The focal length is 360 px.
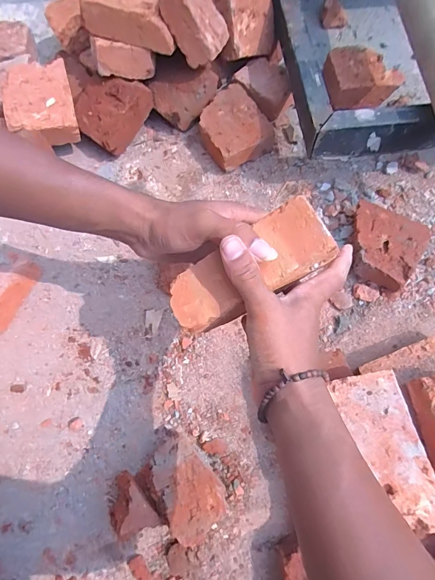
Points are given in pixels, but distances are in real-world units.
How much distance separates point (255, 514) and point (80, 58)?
79.8cm

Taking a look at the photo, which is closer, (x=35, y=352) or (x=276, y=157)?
(x=35, y=352)

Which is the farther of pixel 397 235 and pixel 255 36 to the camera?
pixel 255 36

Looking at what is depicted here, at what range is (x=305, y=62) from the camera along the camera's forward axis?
1.774ft

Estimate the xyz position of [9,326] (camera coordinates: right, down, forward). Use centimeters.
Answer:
(-31.3, 5.6, 54.5)

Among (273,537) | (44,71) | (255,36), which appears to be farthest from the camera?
(255,36)

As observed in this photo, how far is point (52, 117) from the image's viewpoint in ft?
1.863

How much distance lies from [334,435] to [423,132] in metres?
0.481

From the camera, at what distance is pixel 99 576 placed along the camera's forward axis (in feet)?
1.444

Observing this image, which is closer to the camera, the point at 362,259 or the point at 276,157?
the point at 362,259

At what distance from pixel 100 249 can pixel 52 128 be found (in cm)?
20.2

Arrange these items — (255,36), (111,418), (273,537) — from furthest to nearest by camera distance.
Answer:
(255,36), (111,418), (273,537)

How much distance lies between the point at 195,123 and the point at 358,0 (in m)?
0.526

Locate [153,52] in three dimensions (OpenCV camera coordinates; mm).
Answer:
(-100, -375, 571)

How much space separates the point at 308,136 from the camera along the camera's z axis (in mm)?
530

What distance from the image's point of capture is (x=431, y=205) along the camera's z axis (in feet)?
1.993

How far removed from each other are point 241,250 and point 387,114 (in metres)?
0.392

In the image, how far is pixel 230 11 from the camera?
587 mm

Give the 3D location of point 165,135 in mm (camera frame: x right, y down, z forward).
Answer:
(-96, -285, 669)

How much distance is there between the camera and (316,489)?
0.691 ft

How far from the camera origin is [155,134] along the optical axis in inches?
26.13

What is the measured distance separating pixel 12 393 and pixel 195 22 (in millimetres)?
594

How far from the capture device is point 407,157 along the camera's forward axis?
2.072ft
